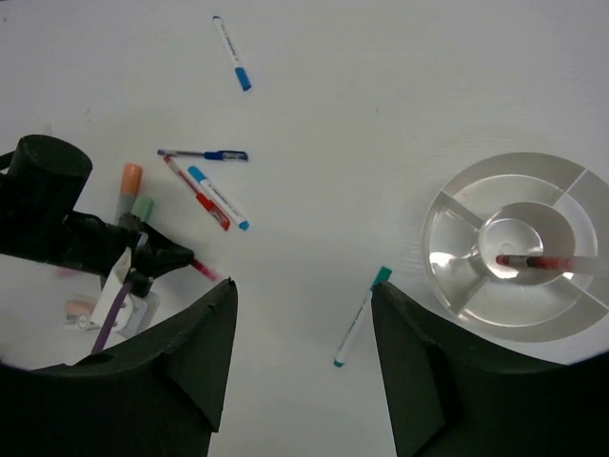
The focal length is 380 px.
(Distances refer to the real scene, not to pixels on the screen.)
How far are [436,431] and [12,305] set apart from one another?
0.764m

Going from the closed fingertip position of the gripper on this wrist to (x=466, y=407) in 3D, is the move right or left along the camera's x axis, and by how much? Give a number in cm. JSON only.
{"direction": "right", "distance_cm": 2.9}

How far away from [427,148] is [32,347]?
26.25 inches

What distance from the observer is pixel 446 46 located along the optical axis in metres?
0.408

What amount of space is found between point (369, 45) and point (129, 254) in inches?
13.99

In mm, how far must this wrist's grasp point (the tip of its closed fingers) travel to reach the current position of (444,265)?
225

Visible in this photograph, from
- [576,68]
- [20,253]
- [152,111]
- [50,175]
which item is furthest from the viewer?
[152,111]

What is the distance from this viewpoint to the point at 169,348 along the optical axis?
0.081m

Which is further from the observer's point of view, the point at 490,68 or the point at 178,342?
the point at 490,68

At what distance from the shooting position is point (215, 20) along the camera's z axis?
0.522m

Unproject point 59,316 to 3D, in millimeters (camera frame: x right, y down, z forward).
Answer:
(-396, 131, 582)

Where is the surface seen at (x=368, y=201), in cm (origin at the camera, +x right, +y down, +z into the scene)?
(6.5, -3.6, 42.4)

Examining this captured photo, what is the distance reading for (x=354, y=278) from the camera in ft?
1.383

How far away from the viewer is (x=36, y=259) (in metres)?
0.349

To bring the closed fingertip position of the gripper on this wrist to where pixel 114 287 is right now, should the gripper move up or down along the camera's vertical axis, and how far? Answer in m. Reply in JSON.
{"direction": "down", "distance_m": 0.026}

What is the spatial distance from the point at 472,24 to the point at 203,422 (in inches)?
17.96

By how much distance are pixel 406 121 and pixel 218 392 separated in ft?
1.222

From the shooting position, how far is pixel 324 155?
448 millimetres

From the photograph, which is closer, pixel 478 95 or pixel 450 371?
pixel 450 371

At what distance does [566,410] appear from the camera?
1.70 inches

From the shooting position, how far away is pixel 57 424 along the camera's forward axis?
0.156 ft

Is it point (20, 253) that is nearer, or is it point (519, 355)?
point (519, 355)

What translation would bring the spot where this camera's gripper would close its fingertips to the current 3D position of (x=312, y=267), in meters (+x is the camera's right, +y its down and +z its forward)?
(0.004, 0.018, 0.292)

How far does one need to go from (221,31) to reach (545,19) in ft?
1.290

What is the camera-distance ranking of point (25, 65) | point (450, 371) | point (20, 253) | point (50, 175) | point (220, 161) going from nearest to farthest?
point (450, 371)
point (50, 175)
point (20, 253)
point (220, 161)
point (25, 65)

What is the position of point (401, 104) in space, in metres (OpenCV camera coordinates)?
(0.101, -0.145, 0.420)

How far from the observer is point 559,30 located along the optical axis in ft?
1.214
